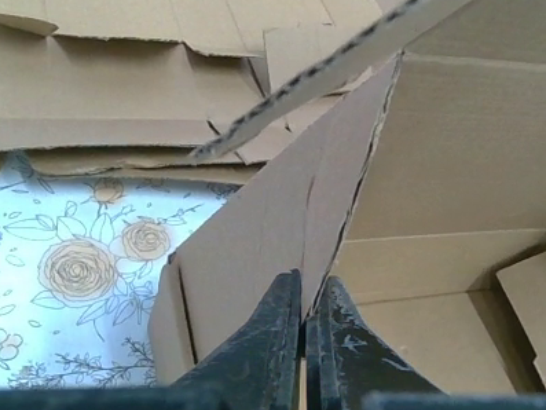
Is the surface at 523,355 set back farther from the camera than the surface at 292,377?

Yep.

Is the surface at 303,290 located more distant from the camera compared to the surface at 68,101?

Nope.

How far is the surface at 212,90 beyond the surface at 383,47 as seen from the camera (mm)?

301

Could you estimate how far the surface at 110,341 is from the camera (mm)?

300

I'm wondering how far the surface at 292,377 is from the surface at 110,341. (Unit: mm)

235

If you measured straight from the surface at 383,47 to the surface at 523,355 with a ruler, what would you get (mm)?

311

